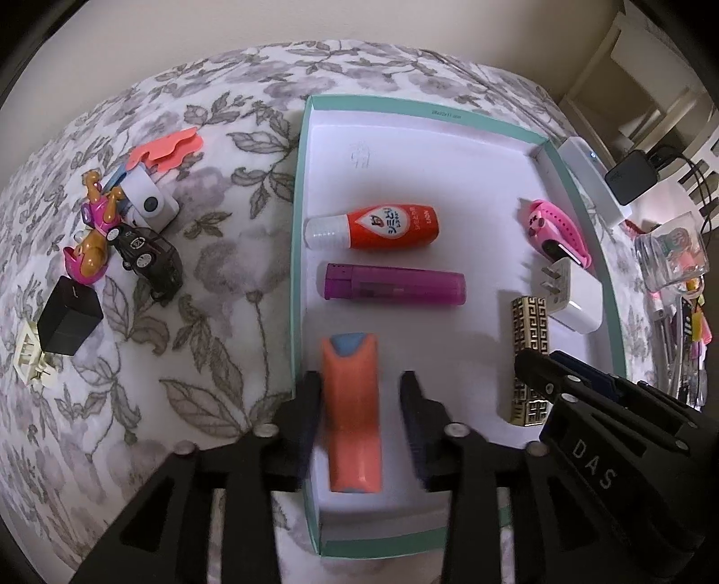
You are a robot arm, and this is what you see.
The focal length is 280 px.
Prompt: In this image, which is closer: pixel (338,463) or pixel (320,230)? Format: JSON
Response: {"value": "pixel (338,463)"}

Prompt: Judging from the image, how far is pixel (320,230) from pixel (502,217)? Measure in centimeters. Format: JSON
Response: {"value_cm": 13.7}

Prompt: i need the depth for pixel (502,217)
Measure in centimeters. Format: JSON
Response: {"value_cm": 18.0}

